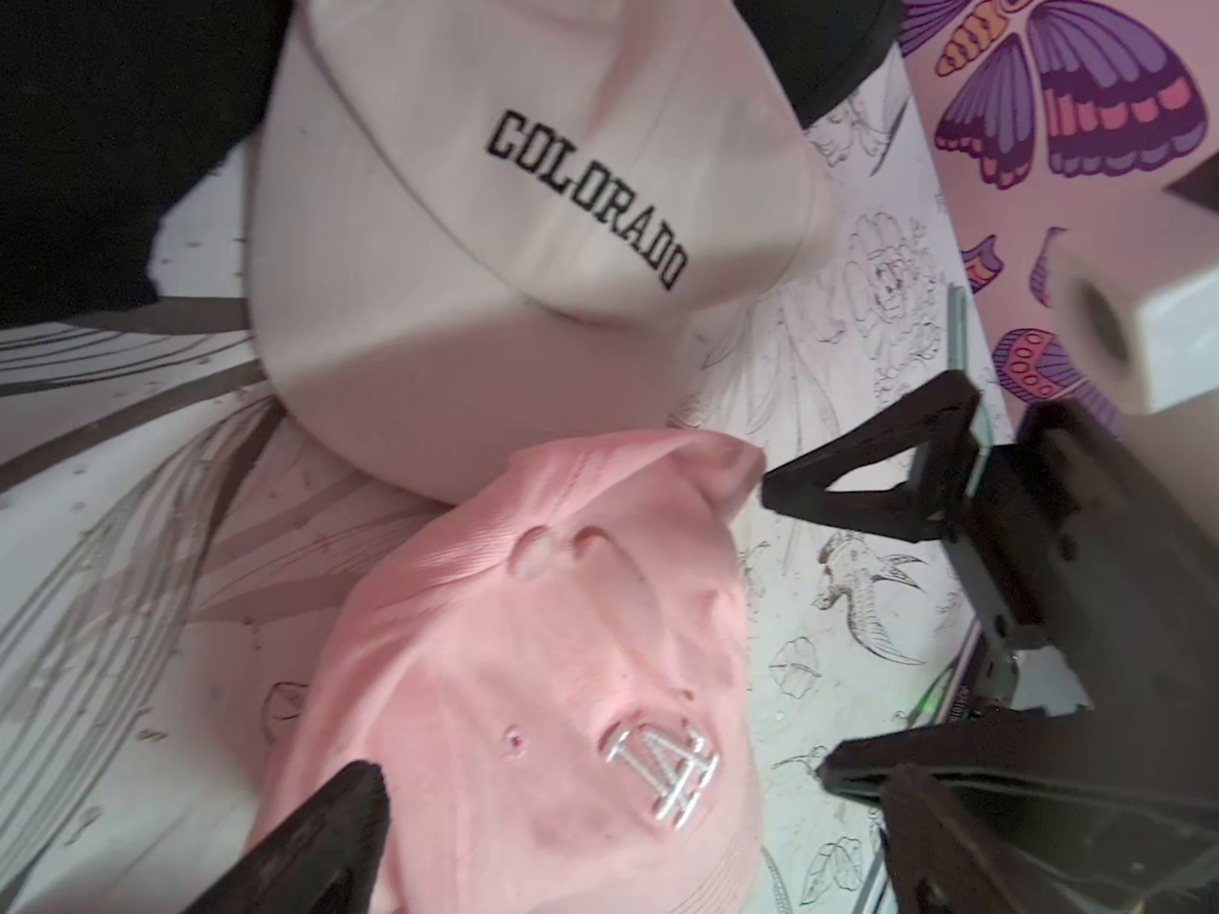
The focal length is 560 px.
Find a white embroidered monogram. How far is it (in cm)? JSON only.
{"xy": [678, 775], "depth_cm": 20.1}
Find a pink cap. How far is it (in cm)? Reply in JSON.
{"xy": [534, 671], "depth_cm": 18.1}
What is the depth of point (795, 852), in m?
0.330
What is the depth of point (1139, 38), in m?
0.393
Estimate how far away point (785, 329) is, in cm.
34.0
